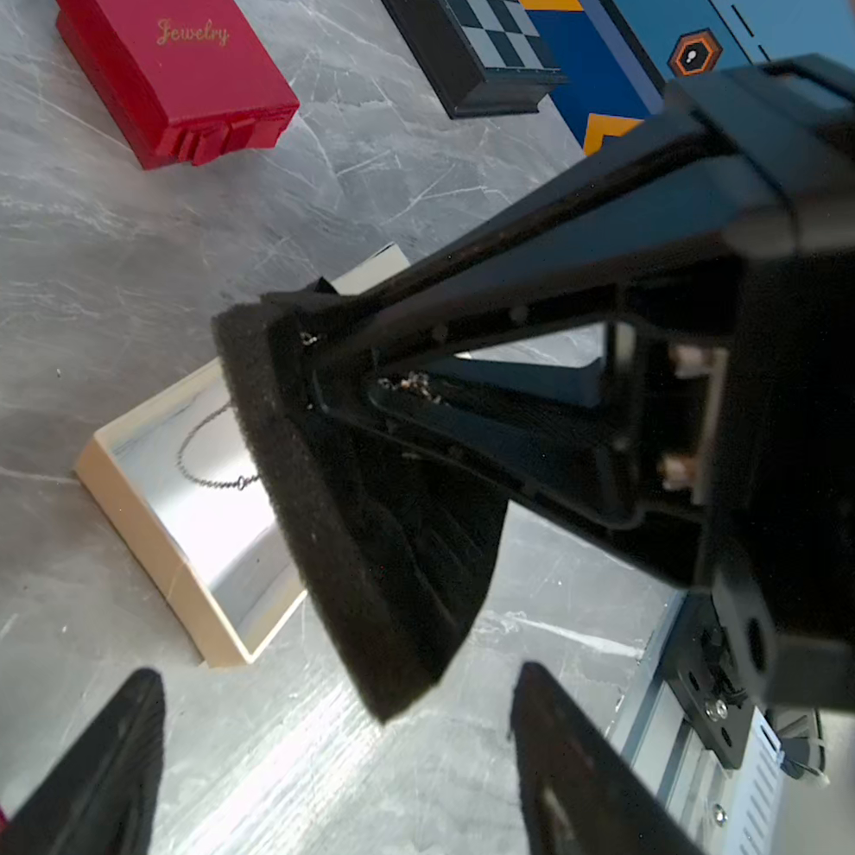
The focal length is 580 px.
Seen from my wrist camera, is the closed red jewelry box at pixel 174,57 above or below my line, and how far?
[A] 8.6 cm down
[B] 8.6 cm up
[B] 8.6 cm up
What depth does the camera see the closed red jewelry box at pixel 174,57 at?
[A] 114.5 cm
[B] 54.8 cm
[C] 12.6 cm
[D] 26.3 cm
[D] 26.3 cm
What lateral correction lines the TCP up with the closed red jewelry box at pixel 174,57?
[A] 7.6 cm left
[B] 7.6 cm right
[A] 7.6 cm left
